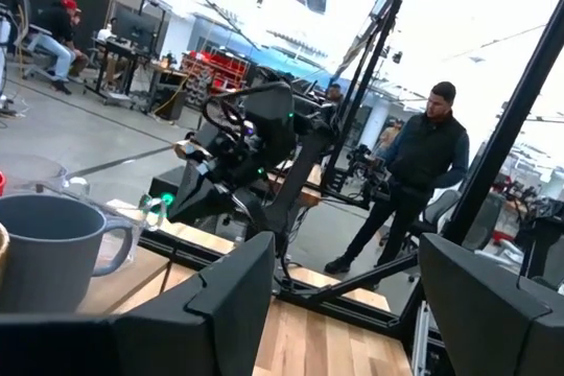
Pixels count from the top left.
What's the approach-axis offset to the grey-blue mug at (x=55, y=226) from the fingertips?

19.5 cm forward.

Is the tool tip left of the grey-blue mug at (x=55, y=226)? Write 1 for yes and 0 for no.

0

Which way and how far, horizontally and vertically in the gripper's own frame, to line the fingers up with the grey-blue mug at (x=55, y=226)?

26.8 cm left, then 8.7 cm down.

